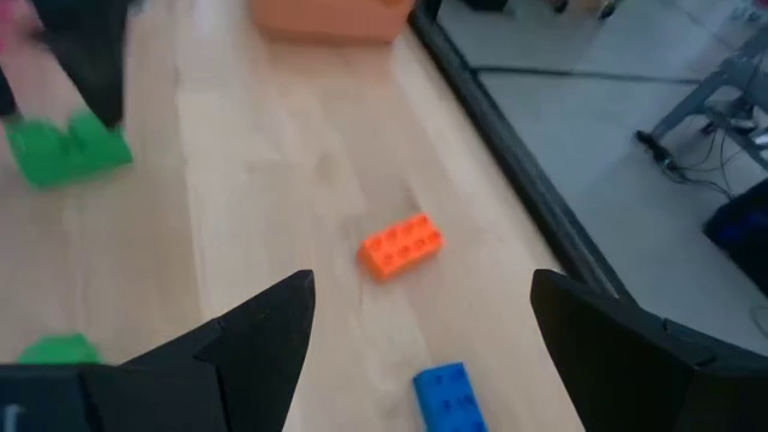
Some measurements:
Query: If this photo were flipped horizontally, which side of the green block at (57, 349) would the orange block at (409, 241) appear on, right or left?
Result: left
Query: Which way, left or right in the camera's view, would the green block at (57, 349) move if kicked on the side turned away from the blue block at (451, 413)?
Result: right
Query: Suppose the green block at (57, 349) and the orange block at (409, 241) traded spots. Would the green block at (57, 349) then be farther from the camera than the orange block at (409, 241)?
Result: yes
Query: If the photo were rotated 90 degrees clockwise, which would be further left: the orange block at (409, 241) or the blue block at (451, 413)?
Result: the blue block
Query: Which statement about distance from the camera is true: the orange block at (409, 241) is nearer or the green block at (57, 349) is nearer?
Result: the green block is nearer
